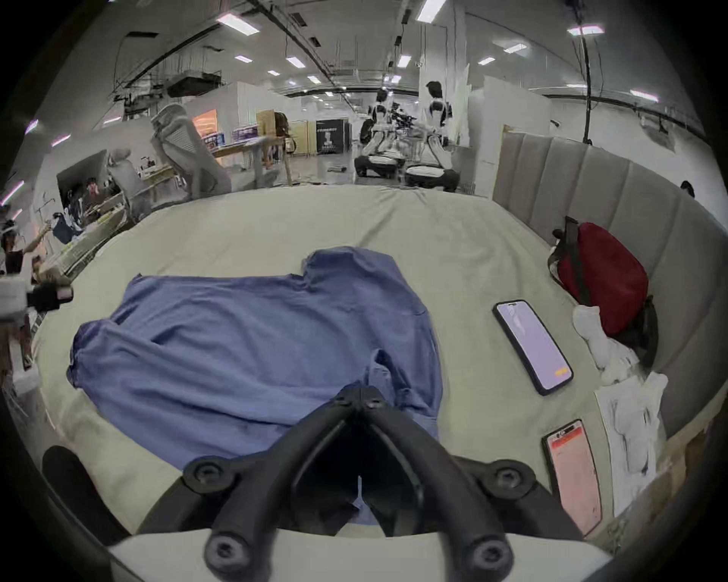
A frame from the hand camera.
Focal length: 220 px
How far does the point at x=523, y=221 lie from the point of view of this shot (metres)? 0.606 m
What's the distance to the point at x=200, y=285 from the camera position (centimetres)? 31.4 cm
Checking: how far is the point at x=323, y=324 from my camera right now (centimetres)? 26.1 cm
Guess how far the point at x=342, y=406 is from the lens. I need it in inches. 3.3 in
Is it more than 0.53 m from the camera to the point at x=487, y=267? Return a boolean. false
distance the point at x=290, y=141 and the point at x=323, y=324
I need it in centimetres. 207.0 cm
